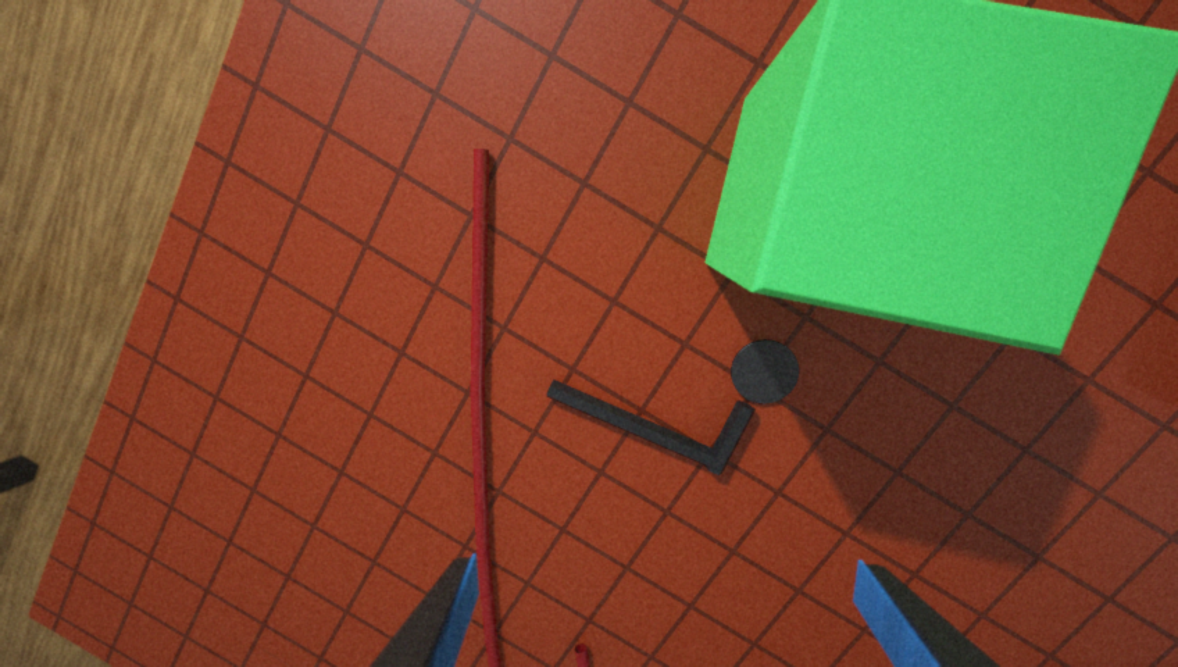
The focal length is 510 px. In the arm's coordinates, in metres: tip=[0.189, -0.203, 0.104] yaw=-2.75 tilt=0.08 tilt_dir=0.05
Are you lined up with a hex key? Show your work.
Hex key: pixel (657, 432)
Spot straight below the gripper: (656, 394)
Gap right in the image ~ 0.001 m
Gap up in the image ~ -0.012 m
Image right, in the arm's axes = (cos(yaw), sin(yaw)) = (cos(-2.75), sin(-2.75)) = (-0.924, -0.382)
Image up, in the arm's axes = (-sin(yaw), cos(yaw)) = (0.382, -0.924)
Move = gap right * image right + gap up * image up = 0.001 * (-0.924, -0.382) + (-0.012) * (0.382, -0.924) = (-0.006, 0.011) m
New position = tip + move = (0.189, -0.203) + (-0.006, 0.011) = (0.183, -0.192) m
Distance to move = sqrt((-0.006)**2 + 0.011**2) = 0.013 m
Lined up (within 0.02 m)? 0.013 < 0.02, so yes
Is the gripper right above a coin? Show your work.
Coin: pixel (764, 371)
Spot straight below the gripper: (656, 394)
Gap right in the image ~ 0.038 m
Gap up in the image ~ 0.010 m
Image right, in the arm's axes = (cos(yaw), sin(yaw)) = (cos(-2.75), sin(-2.75)) = (-0.924, -0.382)
Image up, in the arm's axes = (-sin(yaw), cos(yaw)) = (0.382, -0.924)
Move = gap right * image right + gap up * image up = 0.038 * (-0.924, -0.382) + 0.010 * (0.382, -0.924) = (-0.031, -0.024) m
New position = tip + move = (0.189, -0.203) + (-0.031, -0.024) = (0.158, -0.227) m
Distance to move = sqrt((-0.031)**2 + (-0.024)**2) = 0.039 m
Lined up (within 0.02 m)? 0.039 >= 0.02, so no
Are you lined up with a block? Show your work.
Block: pixel (941, 163)
Spot straight below the gripper: (656, 394)
Gap right in the image ~ 0.046 m
Gap up in the image ~ 0.071 m
Image right, in the arm's axes = (cos(yaw), sin(yaw)) = (cos(-2.75), sin(-2.75)) = (-0.924, -0.382)
Image up, in the arm's axes = (-sin(yaw), cos(yaw)) = (0.382, -0.924)
Move = gap right * image right + gap up * image up = 0.046 * (-0.924, -0.382) + 0.071 * (0.382, -0.924) = (-0.015, -0.083) m
New position = tip + move = (0.189, -0.203) + (-0.015, -0.083) = (0.174, -0.286) m
Distance to move = sqrt((-0.015)**2 + (-0.083)**2) = 0.084 m
Lined up (within 0.02 m)? 0.084 >= 0.02, so no
